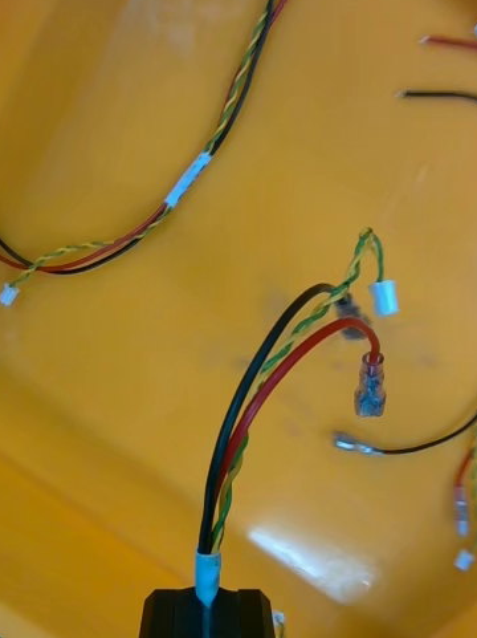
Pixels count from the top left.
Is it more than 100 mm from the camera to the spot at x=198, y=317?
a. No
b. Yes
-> b
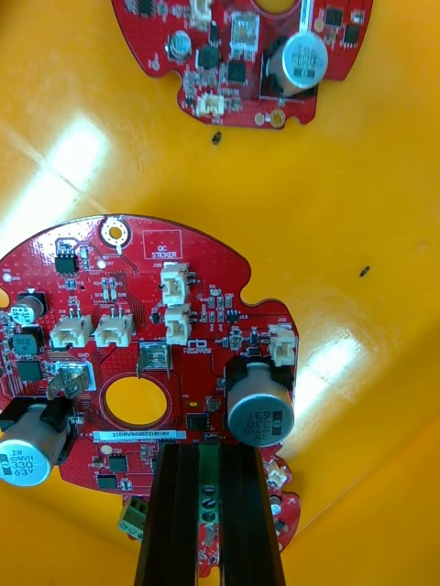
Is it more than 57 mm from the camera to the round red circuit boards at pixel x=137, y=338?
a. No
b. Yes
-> b
